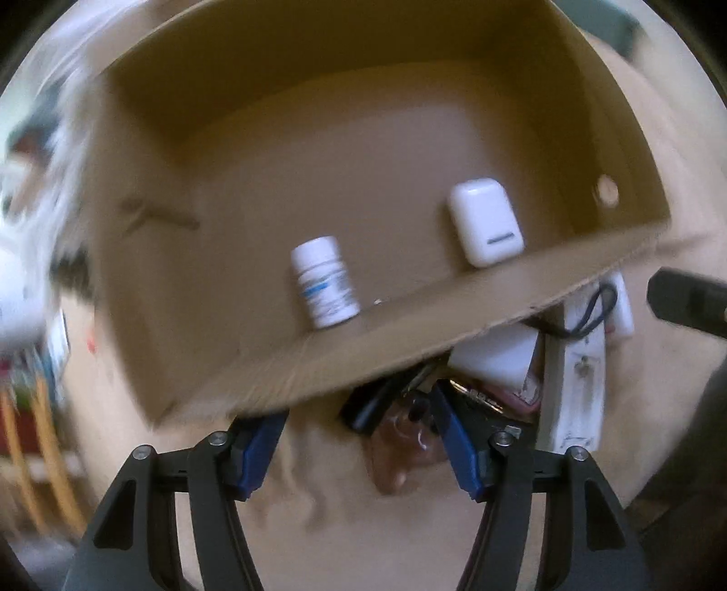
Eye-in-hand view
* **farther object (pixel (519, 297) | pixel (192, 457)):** pixel (519, 297)
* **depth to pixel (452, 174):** 6.6 in
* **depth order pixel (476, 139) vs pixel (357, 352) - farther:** pixel (476, 139)
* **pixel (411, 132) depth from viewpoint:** 6.4 in
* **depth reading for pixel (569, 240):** 6.3 in
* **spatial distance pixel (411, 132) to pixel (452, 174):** 1.6 in
